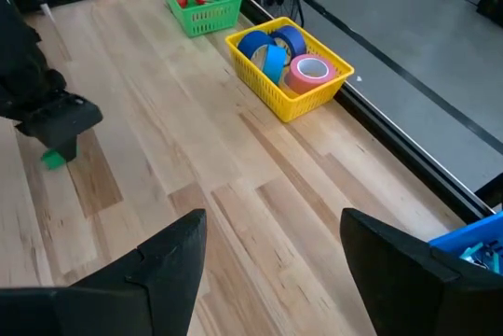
Query: The tape at (309,71) is how far from the camera (cm)? Write numbers in words.
Result: forty-one centimetres
Query: State the lateral offset of the tape at (309,71) with respect to the gripper tips. I need it in cm. Write numbers in words.
Result: right: seven centimetres
Query: To aim straight at the tape at (309,71), how far up or down in the gripper's own frame should the gripper travel (cm)? Write numbers in words.
Result: up: three centimetres
